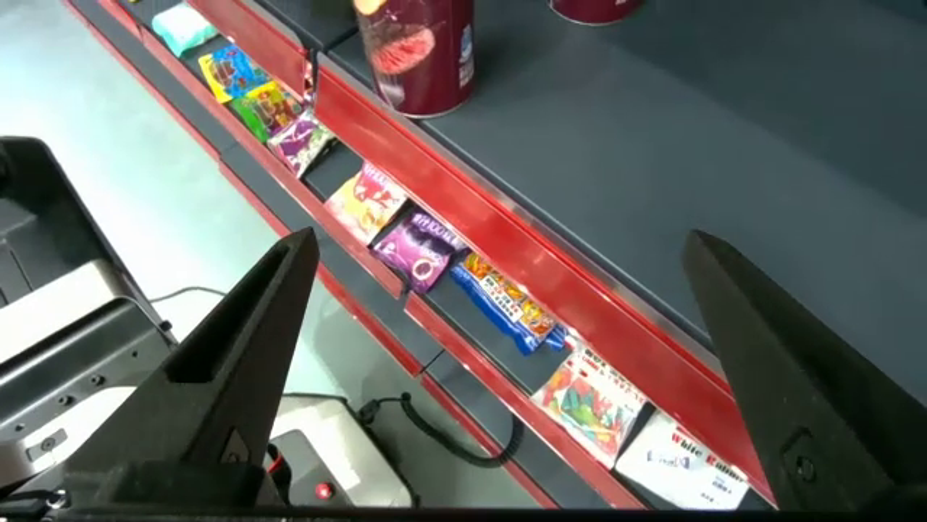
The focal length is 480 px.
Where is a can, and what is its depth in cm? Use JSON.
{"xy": [416, 31], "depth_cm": 23.1}
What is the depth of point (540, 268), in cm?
26.1
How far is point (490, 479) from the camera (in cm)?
102.0
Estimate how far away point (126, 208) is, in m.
1.463
